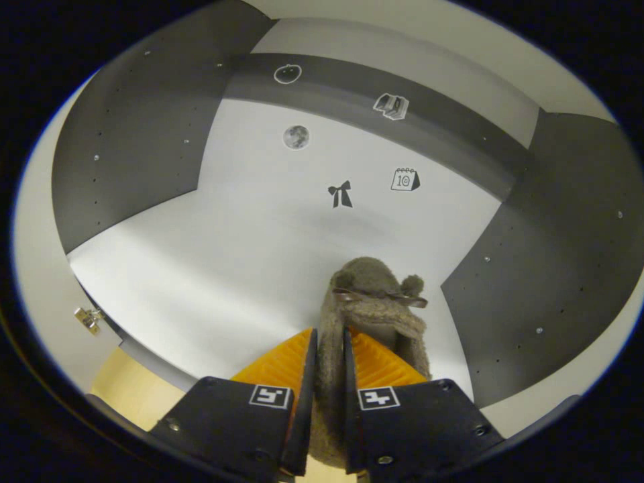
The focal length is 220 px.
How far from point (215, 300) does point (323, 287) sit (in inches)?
4.89

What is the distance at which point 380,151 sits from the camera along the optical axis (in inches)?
10.21

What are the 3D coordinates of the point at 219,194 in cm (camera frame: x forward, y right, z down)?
(33.9, -18.1, -9.5)

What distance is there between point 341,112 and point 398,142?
91 millimetres

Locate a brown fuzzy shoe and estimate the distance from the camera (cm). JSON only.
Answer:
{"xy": [371, 308], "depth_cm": 12.8}

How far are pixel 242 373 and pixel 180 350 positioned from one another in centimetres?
8.3

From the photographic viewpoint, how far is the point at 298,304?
211 millimetres

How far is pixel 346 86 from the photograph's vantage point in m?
0.219

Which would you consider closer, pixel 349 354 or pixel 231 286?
pixel 349 354

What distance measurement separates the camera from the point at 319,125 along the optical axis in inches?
10.13

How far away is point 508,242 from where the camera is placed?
8.00 inches

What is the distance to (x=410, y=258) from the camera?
325mm

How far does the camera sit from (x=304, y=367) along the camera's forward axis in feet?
0.297

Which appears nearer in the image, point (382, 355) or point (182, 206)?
point (382, 355)

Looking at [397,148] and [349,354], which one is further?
[397,148]

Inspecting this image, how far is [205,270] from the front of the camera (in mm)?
206

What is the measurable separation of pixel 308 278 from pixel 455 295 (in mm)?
228

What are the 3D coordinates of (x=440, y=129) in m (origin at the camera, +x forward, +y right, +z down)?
(0.221, 0.158, -0.174)
